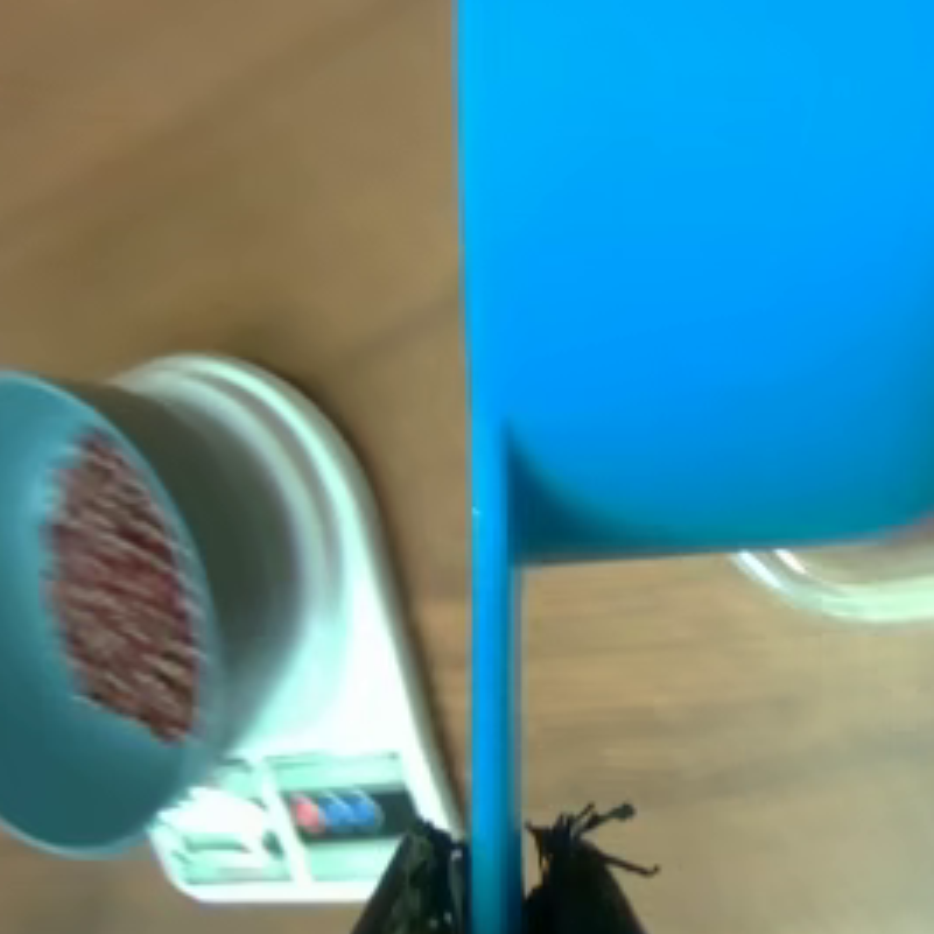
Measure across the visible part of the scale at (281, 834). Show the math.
Physical size ~ 21.2 cm
Edge pixels: (271, 376), (311, 900)
Size in pixels = sqrt((311 - 271)**2 + (900 - 376)**2) = 526 px
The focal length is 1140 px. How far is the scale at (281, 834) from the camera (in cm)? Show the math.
Depth = focal length * physical size / size in pixels = 1140 * 21.2 / 526 = 45.9 cm
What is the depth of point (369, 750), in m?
0.425
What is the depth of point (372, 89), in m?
0.407
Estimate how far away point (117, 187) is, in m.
0.472
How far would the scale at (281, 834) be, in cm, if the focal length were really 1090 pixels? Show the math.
Depth = focal length * physical size / size in pixels = 1090 * 21.2 / 526 = 43.9 cm
